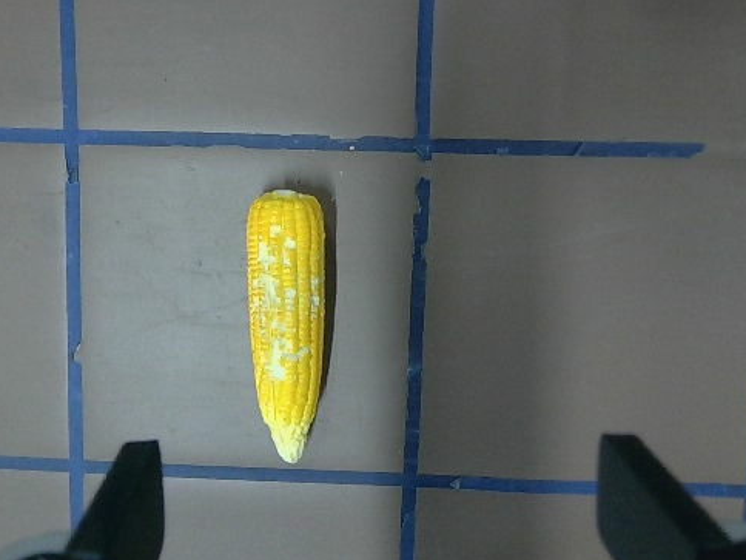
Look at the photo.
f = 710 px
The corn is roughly 0.052 m across.
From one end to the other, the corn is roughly 0.204 m.
